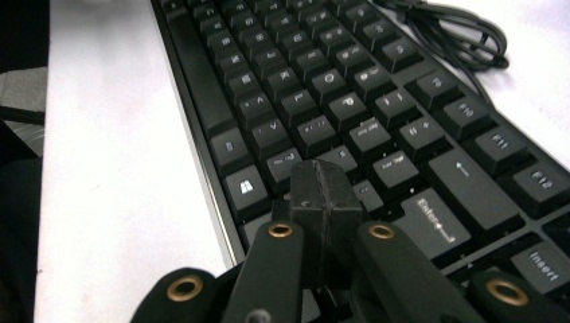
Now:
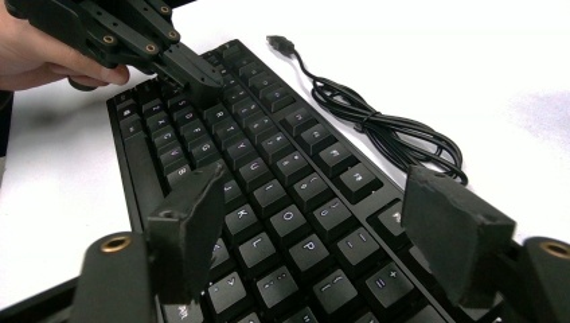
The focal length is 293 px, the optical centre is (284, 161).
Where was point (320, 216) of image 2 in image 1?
[359, 79]
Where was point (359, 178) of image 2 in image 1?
[401, 51]
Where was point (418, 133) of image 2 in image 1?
[463, 21]
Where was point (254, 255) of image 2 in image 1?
[296, 107]
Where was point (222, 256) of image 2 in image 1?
[266, 107]
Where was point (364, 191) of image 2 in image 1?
[405, 63]
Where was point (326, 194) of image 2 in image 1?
[366, 62]
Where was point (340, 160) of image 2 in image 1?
[383, 35]
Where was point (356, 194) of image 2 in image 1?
[396, 64]
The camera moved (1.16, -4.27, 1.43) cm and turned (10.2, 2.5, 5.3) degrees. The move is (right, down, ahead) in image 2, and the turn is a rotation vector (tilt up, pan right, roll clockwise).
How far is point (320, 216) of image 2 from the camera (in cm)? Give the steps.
Same point in image 1: (359, 79)
Lens distortion: small
With the camera's turn undone = (359, 79) rotated by (-10.2, -2.5, -5.3) degrees = (338, 128)
Disparity in y = 128 - 216 = -88 px
Pixels from centre = 128 - 161 = -33 px
Depth = (focal length · move down - pixels from centre · move ahead) / disparity = (293 · (-4.27) - (-33) · 1.43) / (-88) = (-1251.11 - (-47.19)) / (-88) = -1203.92 / (-88) = 13.7 cm
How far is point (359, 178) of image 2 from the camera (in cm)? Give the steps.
Same point in image 1: (401, 51)
Lens distortion: small
With the camera's turn undone = (401, 51) rotated by (-10.2, -2.5, -5.3) degrees = (373, 100)
Disparity in y = 100 - 178 = -78 px
Pixels from centre = 100 - 161 = -61 px
Depth = (focal length · move down - pixels from centre · move ahead) / disparity = (293 · (-4.27) - (-61) · 1.43) / (-78) = (-1251.11 - (-87.23)) / (-78) = -1163.88 / (-78) = 14.9 cm
